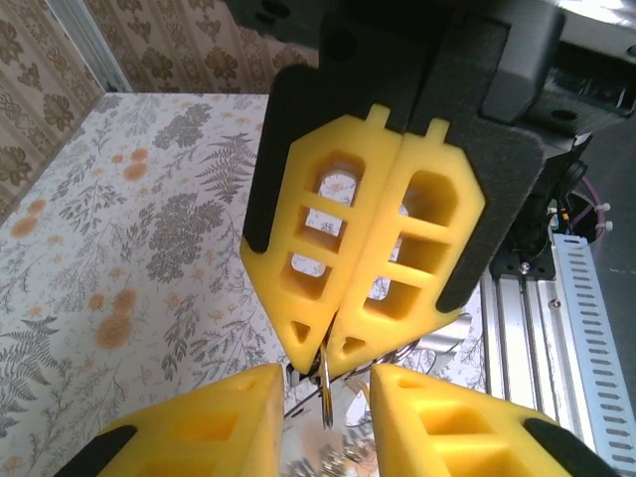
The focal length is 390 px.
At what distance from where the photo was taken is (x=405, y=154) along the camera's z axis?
0.240 ft

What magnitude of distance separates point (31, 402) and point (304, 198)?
0.51 meters

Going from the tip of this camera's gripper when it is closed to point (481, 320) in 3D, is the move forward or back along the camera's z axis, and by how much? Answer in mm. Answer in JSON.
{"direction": "forward", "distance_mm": 338}

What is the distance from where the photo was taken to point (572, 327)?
1.369ft

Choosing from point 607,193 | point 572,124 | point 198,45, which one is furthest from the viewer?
point 198,45

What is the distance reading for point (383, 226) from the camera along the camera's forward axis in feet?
0.26

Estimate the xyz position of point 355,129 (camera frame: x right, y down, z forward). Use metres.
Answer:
(0.006, -0.021, 0.074)

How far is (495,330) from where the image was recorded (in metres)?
0.42

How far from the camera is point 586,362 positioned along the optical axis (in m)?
0.40

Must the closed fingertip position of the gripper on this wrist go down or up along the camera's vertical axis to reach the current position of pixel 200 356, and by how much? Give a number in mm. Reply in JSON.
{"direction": "down", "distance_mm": 100}

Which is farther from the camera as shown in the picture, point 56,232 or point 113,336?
point 56,232

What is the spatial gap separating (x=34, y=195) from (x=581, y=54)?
0.76 metres

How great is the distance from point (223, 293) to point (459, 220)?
1.448ft

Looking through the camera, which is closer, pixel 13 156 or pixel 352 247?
pixel 352 247

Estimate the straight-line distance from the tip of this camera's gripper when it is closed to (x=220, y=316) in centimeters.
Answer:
39.9

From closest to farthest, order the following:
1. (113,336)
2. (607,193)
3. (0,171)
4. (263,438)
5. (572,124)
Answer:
(263,438) → (572,124) → (113,336) → (607,193) → (0,171)

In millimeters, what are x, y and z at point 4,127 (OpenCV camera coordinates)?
(-517, -182, 626)

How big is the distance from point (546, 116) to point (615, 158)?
22.97 inches

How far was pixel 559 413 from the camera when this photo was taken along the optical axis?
37.1 cm

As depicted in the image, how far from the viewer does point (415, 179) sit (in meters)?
0.08

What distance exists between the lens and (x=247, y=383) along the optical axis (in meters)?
0.08

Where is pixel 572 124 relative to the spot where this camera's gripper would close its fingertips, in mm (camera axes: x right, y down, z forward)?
(64, -64, 6)

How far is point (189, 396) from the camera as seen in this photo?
7.5 centimetres

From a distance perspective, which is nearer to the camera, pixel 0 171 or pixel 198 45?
pixel 0 171

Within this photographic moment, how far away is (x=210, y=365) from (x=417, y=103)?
424mm

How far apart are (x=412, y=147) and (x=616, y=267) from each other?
0.51 metres

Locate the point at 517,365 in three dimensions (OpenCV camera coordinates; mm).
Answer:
(204, 132, 401)
